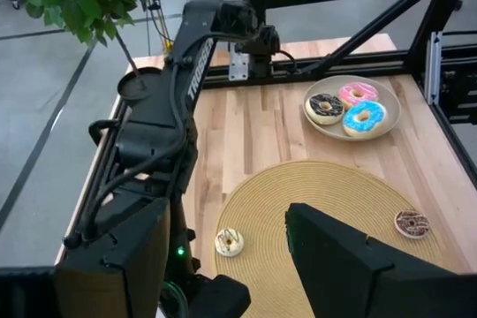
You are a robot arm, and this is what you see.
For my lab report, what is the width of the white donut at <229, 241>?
4.7 cm

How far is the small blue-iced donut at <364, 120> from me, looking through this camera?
57.3 cm

